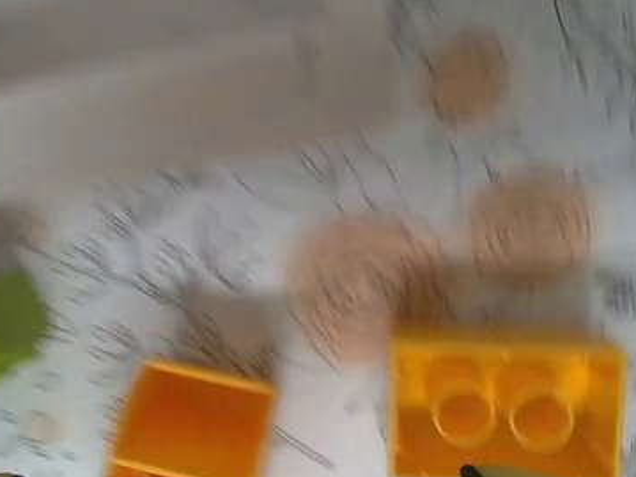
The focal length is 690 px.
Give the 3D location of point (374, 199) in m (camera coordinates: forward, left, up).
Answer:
(0.172, -0.013, 0.010)

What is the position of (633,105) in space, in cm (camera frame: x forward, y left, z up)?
(16.8, -7.2, 3.1)

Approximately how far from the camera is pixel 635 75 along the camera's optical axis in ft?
0.548

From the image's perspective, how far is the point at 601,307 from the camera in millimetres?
172

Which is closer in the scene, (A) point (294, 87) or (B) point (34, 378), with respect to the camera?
(A) point (294, 87)

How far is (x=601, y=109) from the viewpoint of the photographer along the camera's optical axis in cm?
16.8

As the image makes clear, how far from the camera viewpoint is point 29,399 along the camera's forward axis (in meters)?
0.182

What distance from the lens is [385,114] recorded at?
139 millimetres

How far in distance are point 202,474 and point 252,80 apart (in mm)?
78

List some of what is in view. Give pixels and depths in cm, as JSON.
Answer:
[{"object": "white bin", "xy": [91, 125], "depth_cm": 13.5}]

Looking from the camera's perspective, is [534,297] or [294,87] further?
[534,297]

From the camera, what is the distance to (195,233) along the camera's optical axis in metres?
0.175

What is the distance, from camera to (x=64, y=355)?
0.180 meters

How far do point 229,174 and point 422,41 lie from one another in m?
0.056

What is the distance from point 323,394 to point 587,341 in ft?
0.212

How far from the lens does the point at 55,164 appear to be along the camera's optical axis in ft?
0.468
